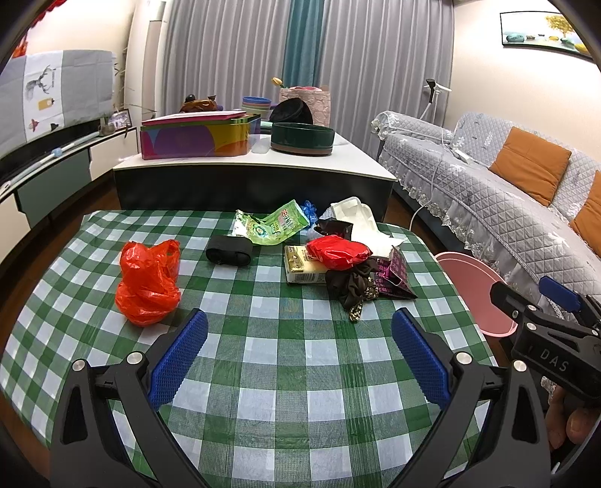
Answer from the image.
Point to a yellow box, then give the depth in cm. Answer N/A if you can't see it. x=299, y=267, 28.0 cm
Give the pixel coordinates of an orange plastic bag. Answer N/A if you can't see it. x=147, y=282
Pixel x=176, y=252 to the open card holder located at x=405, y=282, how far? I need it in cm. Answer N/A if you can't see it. N/A
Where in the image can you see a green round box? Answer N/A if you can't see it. x=302, y=138
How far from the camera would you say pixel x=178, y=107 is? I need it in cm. 177.0 cm.
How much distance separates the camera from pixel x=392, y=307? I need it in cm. 27.1 cm.
